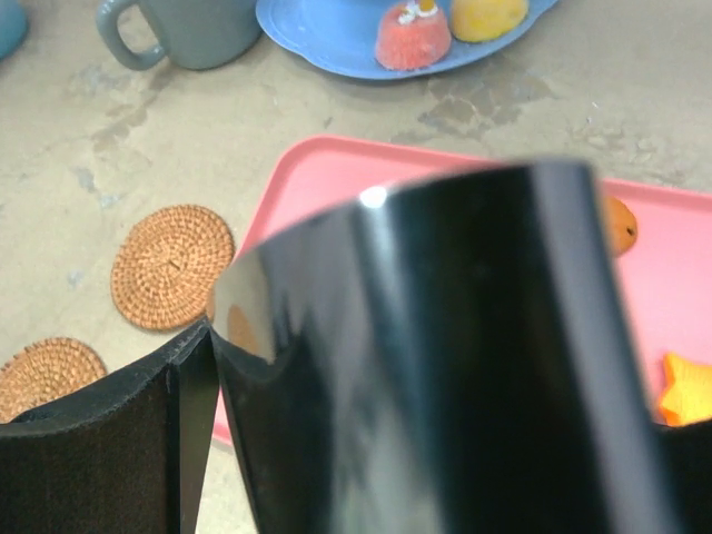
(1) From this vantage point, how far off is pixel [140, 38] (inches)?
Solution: 18.0
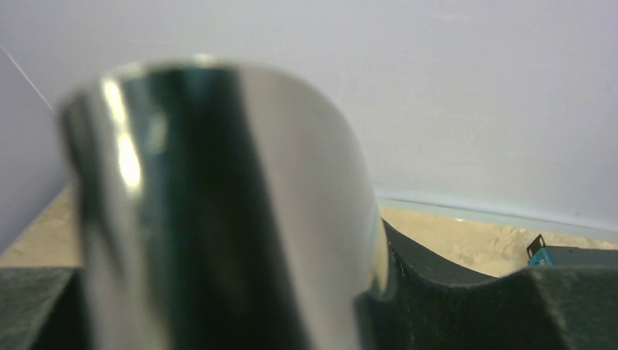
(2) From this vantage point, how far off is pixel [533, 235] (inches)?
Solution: 18.4
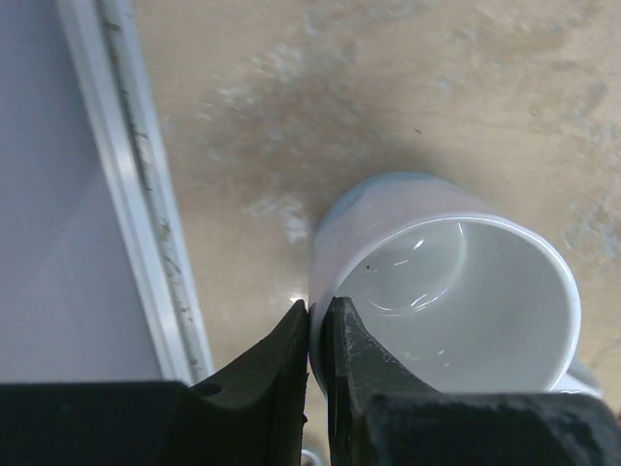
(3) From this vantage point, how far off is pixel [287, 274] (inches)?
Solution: 8.5
